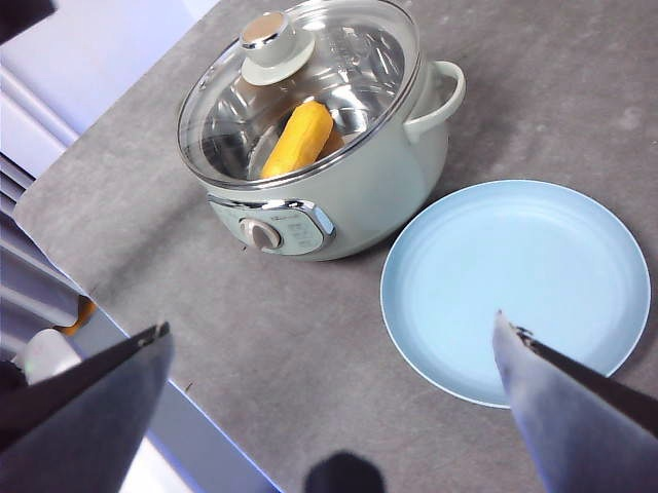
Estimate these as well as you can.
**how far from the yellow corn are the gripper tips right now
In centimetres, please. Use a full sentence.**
From the end effector fingertips to the yellow corn it is 35.8cm.

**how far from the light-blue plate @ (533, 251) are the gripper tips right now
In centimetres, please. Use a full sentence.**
From the end effector fingertips to the light-blue plate it is 30.9cm.

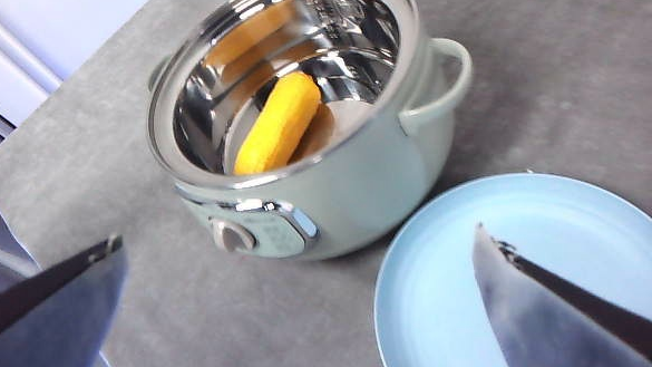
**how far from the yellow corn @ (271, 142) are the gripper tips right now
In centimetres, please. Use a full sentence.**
From the end effector fingertips to the yellow corn @ (271, 142) it is 29.3cm.

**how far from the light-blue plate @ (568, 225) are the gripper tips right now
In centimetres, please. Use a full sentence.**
From the end effector fingertips to the light-blue plate it is 29.8cm.

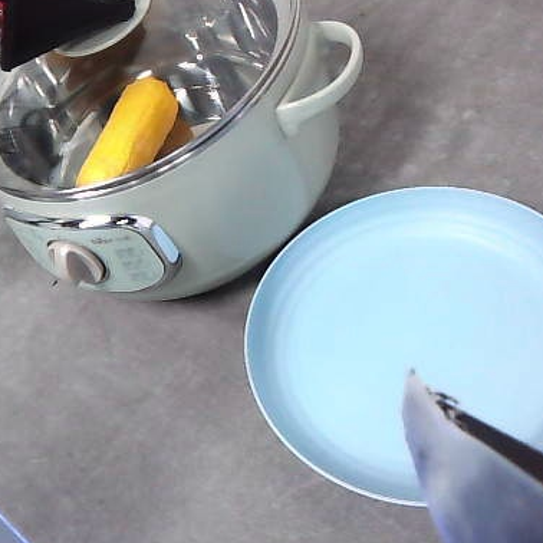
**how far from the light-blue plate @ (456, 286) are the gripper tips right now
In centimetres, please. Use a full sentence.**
From the end effector fingertips to the light-blue plate it is 30.9cm.

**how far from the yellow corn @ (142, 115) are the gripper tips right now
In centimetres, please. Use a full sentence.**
From the end effector fingertips to the yellow corn @ (142, 115) it is 35.9cm.

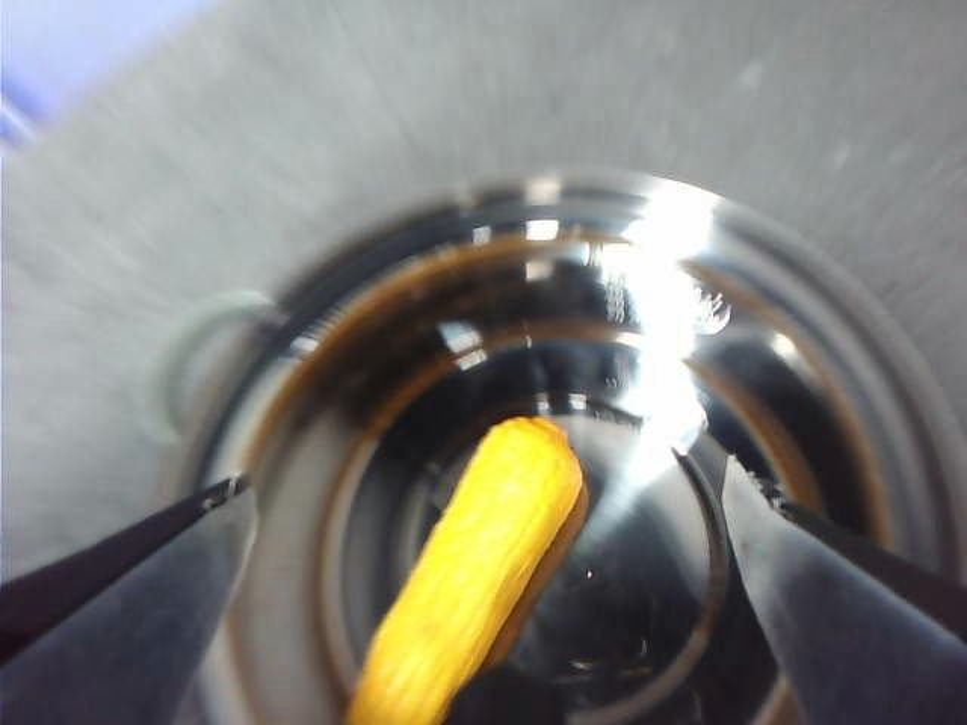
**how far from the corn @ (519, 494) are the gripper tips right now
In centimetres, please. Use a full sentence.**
From the end effector fingertips to the corn it is 11.7cm.

